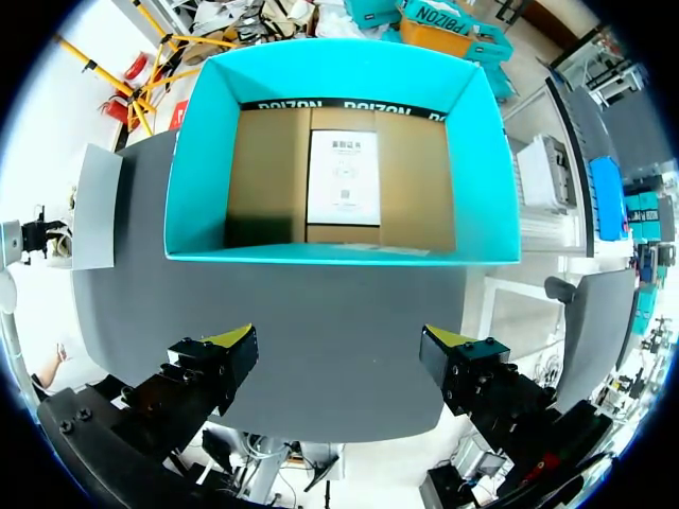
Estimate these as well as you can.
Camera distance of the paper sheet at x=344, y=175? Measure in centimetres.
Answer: 34.7 cm, roughly.
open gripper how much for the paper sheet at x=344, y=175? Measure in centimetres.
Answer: 11.1 cm, roughly.
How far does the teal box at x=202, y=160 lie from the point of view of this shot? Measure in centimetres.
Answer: Depth: 24.5 cm.
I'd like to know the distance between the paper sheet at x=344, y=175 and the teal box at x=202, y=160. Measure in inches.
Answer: Roughly 8.6 in in a straight line.
